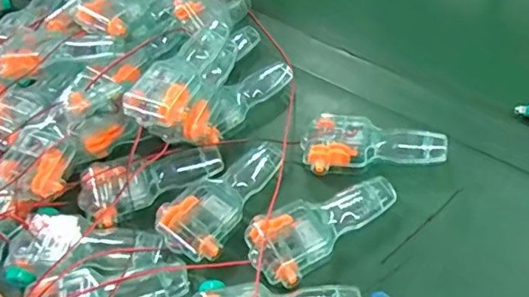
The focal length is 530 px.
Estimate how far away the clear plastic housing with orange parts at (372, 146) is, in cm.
48.0
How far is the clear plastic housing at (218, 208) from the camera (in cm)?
46.0
